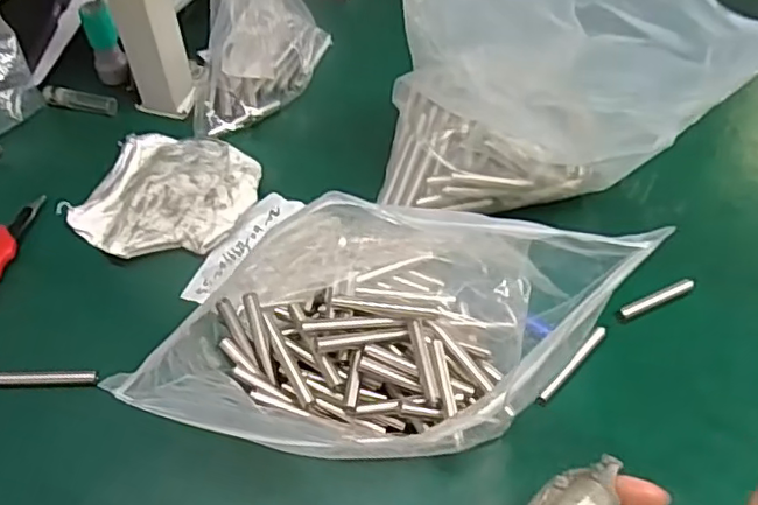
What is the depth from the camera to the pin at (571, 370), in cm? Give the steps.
Opposite edges: (605, 327), (539, 404)
Physical size parallel to the image plane ≈ 5.3 cm
Size in pixels = √((605 − 539)² + (404 − 327)²) = 101 px
Focal length ≈ 710 px
Depth = focal length × physical size / size in pixels = 710 × 5.3 / 101 = 37.3 cm
